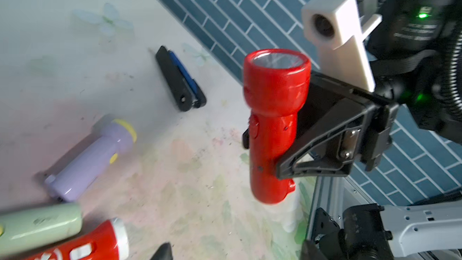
image from the wrist: is it up or down to get on the red flashlight near (277,70)
Options: up | down
=> up
Would lining up on the red flashlight near (277,70) mean heading right?
Options: Yes | No
=> Yes
In gripper-forward terms, how far away is the red flashlight near (277,70) from the tips?
Options: 153 mm | 80 mm
=> 80 mm
